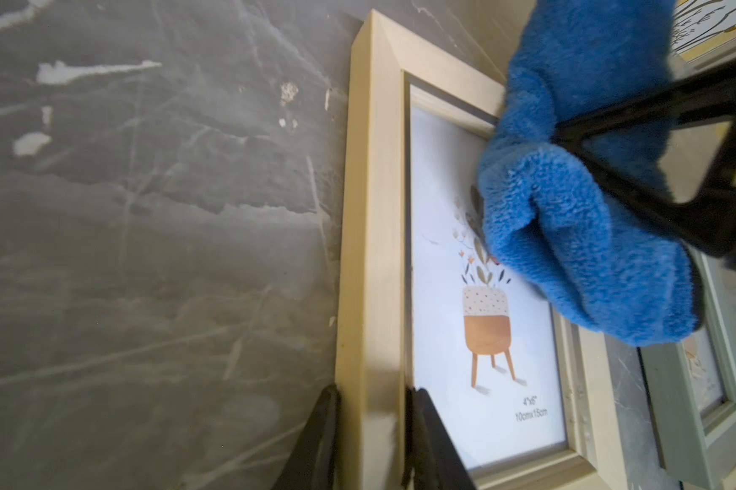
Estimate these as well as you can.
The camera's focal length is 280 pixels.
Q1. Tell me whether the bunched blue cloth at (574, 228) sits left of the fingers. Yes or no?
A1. no

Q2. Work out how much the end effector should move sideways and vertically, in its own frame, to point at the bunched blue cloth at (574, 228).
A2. 3.1 inches to the right, 1.8 inches up

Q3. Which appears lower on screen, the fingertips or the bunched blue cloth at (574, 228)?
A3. the fingertips

